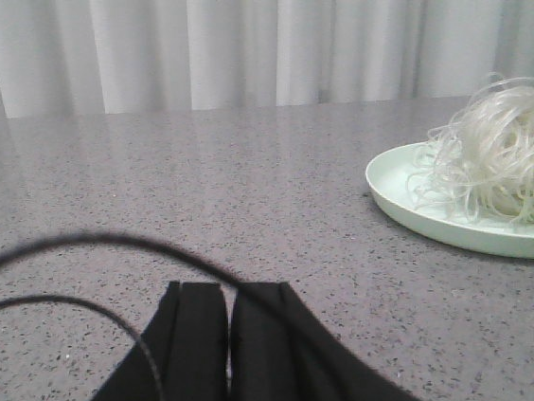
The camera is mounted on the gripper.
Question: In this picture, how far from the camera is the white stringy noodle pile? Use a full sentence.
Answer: The range from the camera to the white stringy noodle pile is 303mm.

